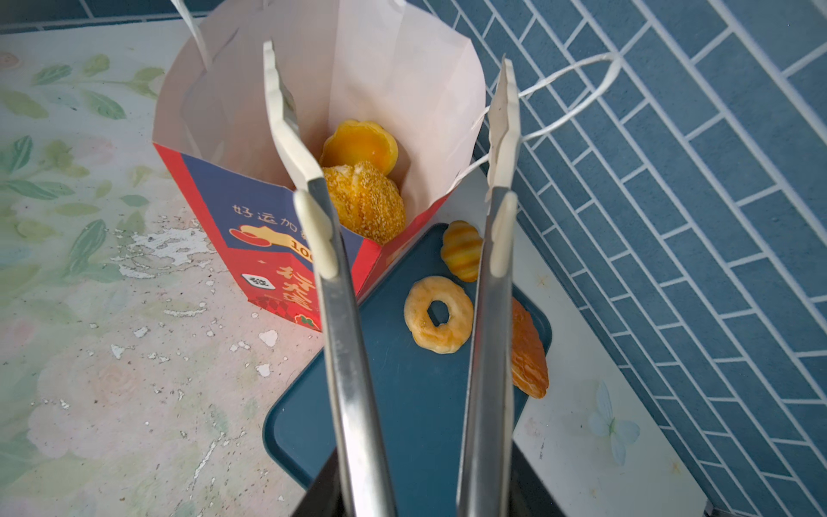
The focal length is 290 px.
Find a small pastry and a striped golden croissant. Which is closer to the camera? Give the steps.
Small pastry: at (360, 141), depth ≈ 31.5 cm
Striped golden croissant: at (461, 252), depth ≈ 43.9 cm
Comparison: 31.5 < 43.9
Closer to the camera: small pastry
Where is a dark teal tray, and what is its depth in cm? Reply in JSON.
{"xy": [420, 379], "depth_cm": 39.9}
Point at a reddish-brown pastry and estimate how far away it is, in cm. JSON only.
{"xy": [530, 370], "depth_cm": 42.1}
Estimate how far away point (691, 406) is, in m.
0.482
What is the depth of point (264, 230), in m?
0.187
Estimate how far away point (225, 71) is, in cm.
18.2
